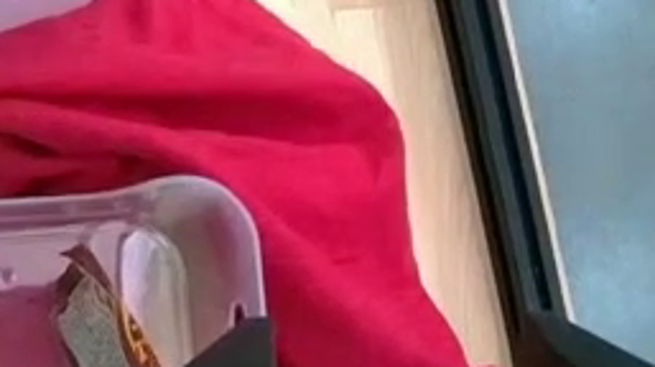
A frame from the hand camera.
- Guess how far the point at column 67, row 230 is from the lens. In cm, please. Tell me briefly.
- About 28.9 cm from the camera.
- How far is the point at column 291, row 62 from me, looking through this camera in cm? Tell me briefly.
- Somewhere near 32.2 cm.
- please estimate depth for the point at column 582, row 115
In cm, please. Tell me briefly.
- Its depth is about 146.3 cm.
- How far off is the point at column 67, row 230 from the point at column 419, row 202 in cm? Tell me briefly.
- Straight line: 15.4 cm.
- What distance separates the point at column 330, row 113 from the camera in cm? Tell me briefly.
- Approximately 32.3 cm.
